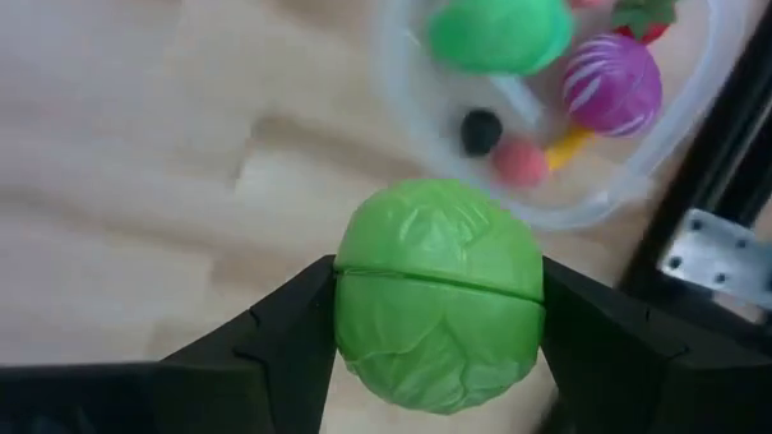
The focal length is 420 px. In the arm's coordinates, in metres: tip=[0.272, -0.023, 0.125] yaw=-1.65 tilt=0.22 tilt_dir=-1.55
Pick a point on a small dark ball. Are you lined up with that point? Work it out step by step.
Small dark ball: at (481, 130)
Where the gripper would land: (447, 276)
Offset right in the picture ≈ 0.063 m
Offset up in the picture ≈ 0.015 m
Picture right, in the arm's axes = (cos(yaw), sin(yaw)) = (cos(-1.65), sin(-1.65)) = (-0.079, -0.997)
Picture up, in the arm's axes = (-sin(yaw), cos(yaw)) = (0.997, -0.079)
Move = offset right × picture right + offset up × picture up = 0.063 × (-0.079, -0.997) + 0.015 × (0.997, -0.079) = (0.010, -0.064) m
Goal = tip + move = (0.272, -0.023) + (0.010, -0.064) = (0.282, -0.087) m
Distance to move = √(0.010² + (-0.064)²) = 0.065 m
Lined up (within 0.02 m)? 0.065 ≥ 0.02, so no
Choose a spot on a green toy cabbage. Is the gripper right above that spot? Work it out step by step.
Green toy cabbage: at (438, 292)
Where the gripper would land: (447, 276)
Offset right in the picture ≈ -0.010 m
Offset up in the picture ≈ 0.010 m, ignoring height (the point only appears below the landing spot because of the viewpoint)
Picture right, in the arm's axes = (cos(yaw), sin(yaw)) = (cos(-1.65), sin(-1.65)) = (-0.079, -0.997)
Picture up, in the arm's axes = (-sin(yaw), cos(yaw)) = (0.997, -0.079)
Move = offset right × picture right + offset up × picture up = -0.010 × (-0.079, -0.997) + 0.010 × (0.997, -0.079) = (0.011, 0.009) m
Goal = tip + move = (0.272, -0.023) + (0.011, 0.009) = (0.283, -0.014) m
Distance to move = √(0.011² + 0.009²) = 0.014 m
Lined up (within 0.02 m)? 0.014 < 0.02, so yes
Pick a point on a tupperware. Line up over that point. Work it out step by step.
Tupperware: at (581, 204)
Where the gripper would land: (447, 276)
Offset right in the picture ≈ 0.146 m
Offset up in the picture ≈ -0.041 m, ignoring height (the point only appears above the landing spot because of the viewpoint)
Picture right, in the arm's axes = (cos(yaw), sin(yaw)) = (cos(-1.65), sin(-1.65)) = (-0.079, -0.997)
Picture up, in the arm's axes = (-sin(yaw), cos(yaw)) = (0.997, -0.079)
Move = offset right × picture right + offset up × picture up = 0.146 × (-0.079, -0.997) + (-0.041) × (0.997, -0.079) = (-0.052, -0.142) m
Goal = tip + move = (0.272, -0.023) + (-0.052, -0.142) = (0.220, -0.165) m
Distance to move = √((-0.052)² + (-0.142)²) = 0.151 m
Lined up already (within 0.02 m)? 0.151 ≥ 0.02, so no
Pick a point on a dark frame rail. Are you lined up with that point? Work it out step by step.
Dark frame rail: at (727, 141)
Where the gripper would land: (447, 276)
Offset right in the picture ≈ 0.246 m
Offset up in the picture ≈ 0.002 m
Picture right, in the arm's axes = (cos(yaw), sin(yaw)) = (cos(-1.65), sin(-1.65)) = (-0.079, -0.997)
Picture up, in the arm's axes = (-sin(yaw), cos(yaw)) = (0.997, -0.079)
Move = offset right × picture right + offset up × picture up = 0.246 × (-0.079, -0.997) + 0.002 × (0.997, -0.079) = (-0.017, -0.245) m
Goal = tip + move = (0.272, -0.023) + (-0.017, -0.245) = (0.255, -0.268) m
Distance to move = √((-0.017)² + (-0.245)²) = 0.246 m
Lined up (within 0.02 m)? 0.246 ≥ 0.02, so no
